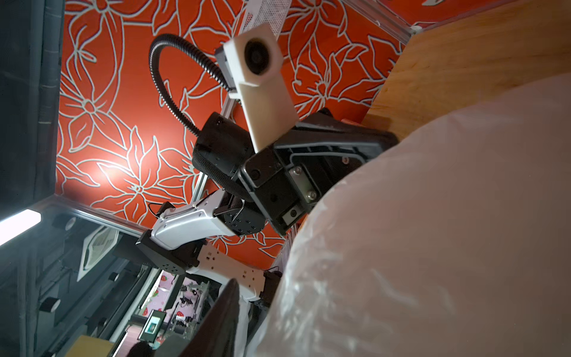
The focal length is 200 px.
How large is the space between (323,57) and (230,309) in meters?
0.713

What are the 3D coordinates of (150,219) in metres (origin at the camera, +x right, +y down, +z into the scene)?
(-0.532, 0.174, 0.821)

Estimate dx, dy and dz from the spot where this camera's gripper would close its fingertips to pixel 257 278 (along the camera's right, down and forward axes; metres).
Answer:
(-0.056, 0.203, 0.424)

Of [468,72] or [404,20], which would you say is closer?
[468,72]

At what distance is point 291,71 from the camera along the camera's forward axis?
0.655 m

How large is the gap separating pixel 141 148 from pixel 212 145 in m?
0.657

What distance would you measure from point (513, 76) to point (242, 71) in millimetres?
407

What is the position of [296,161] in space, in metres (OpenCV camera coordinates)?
(0.013, -0.008, 0.146)

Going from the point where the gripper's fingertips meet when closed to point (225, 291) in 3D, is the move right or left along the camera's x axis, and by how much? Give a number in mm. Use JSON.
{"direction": "left", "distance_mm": 23}

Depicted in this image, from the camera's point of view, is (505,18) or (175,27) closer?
(505,18)

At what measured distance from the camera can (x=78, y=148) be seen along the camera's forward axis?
0.702 m

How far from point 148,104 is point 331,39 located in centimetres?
62.7

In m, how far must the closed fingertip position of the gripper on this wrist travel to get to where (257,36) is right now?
0.145

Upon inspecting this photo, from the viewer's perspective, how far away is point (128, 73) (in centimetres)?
62.8

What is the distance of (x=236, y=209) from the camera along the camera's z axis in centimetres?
30.6

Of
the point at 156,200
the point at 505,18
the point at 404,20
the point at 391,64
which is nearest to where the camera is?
the point at 505,18

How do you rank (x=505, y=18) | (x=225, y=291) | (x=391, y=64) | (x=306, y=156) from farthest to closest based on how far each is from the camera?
(x=391, y=64)
(x=505, y=18)
(x=306, y=156)
(x=225, y=291)

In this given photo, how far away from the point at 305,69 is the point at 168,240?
1.959 ft

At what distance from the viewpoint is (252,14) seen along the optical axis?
1.524 ft

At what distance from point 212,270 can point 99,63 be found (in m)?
0.676

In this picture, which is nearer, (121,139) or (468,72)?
(468,72)

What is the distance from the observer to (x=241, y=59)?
5.33 inches

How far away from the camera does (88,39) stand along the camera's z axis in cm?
58.8

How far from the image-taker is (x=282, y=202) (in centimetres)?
16.1

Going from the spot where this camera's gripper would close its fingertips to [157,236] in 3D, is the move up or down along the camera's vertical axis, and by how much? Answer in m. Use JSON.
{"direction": "down", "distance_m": 0.065}

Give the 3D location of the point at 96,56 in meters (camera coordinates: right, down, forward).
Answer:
(-0.555, -0.334, 0.606)

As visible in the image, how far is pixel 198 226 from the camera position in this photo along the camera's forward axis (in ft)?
1.164
